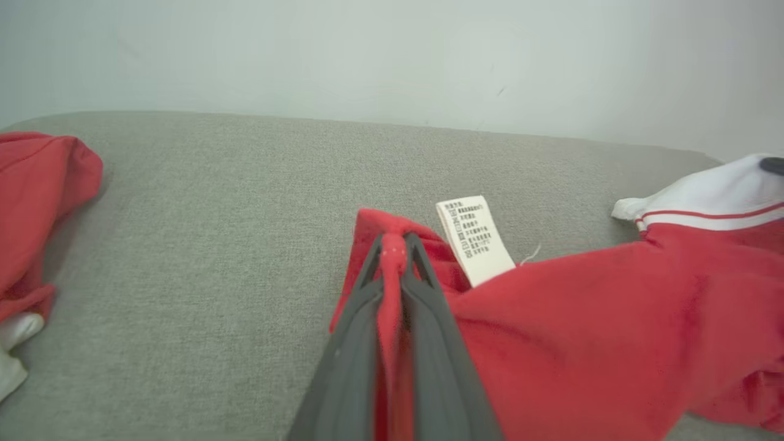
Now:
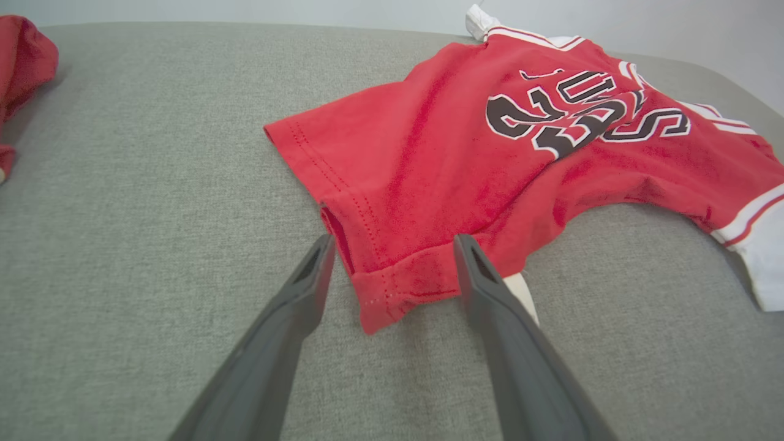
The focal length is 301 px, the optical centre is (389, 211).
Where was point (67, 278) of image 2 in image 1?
out of view
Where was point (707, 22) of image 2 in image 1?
[709, 111]
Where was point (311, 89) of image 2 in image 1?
[356, 214]
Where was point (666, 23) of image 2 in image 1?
[671, 113]
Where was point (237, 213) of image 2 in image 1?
[291, 383]
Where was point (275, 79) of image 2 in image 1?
[320, 201]
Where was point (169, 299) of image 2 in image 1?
out of view
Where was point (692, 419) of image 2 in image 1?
out of view
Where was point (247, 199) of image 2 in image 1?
[300, 364]
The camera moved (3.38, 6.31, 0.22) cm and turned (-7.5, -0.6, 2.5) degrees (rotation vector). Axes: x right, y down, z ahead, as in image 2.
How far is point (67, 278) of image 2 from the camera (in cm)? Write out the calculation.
Same point in image 1: out of view, so can't triangulate
Depth: about 12.2 cm
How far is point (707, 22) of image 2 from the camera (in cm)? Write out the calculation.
Same point in image 1: (709, 111)
Lens distortion: too large to triangulate
Depth: about 54.7 cm
